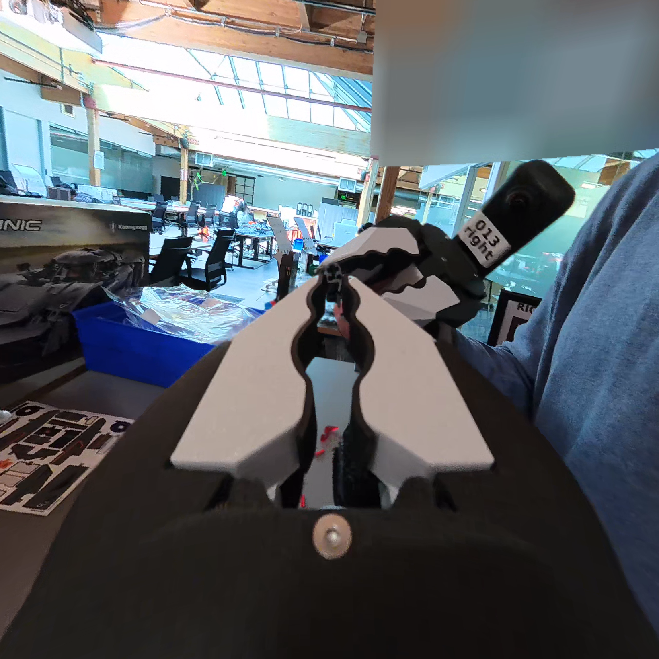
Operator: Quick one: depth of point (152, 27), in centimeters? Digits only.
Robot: 349.7
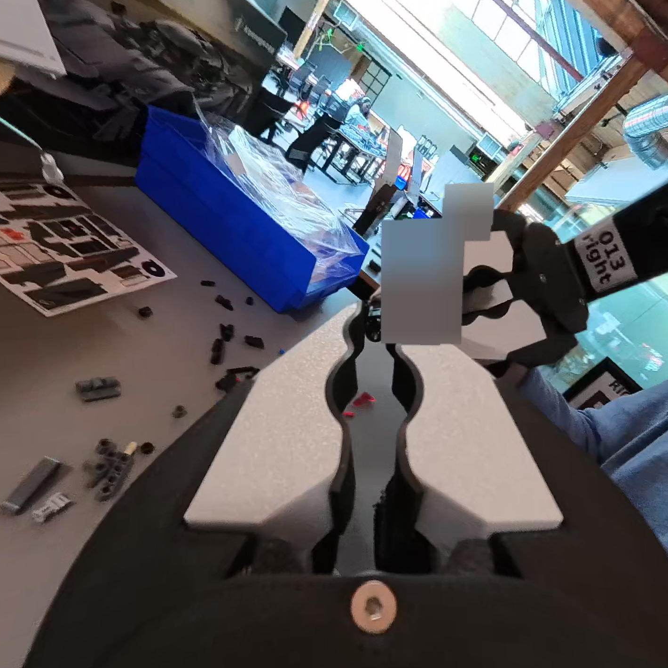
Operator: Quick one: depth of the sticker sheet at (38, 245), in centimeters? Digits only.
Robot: 37.6
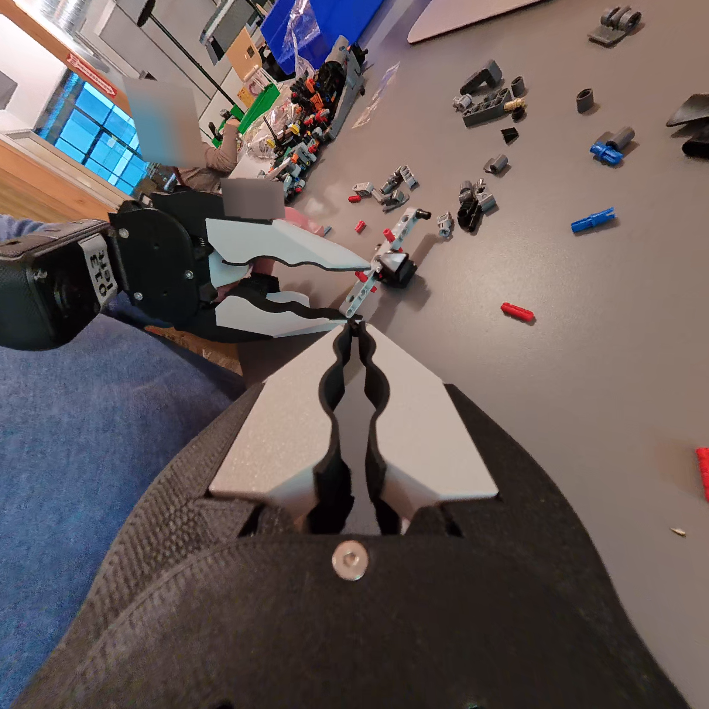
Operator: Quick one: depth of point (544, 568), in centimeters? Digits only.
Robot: 5.2
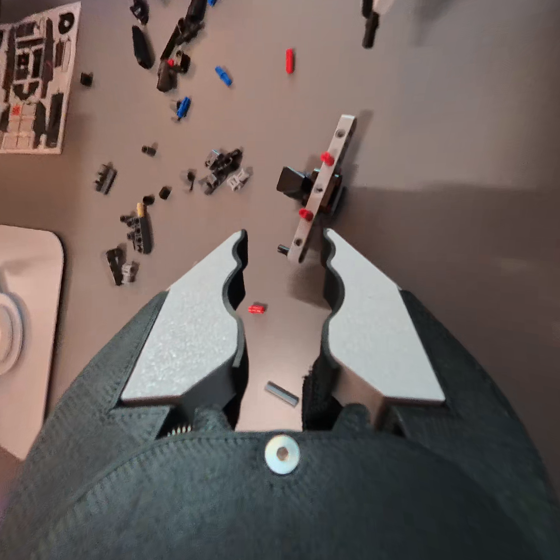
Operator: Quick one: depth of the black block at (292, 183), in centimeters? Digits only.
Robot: 15.5
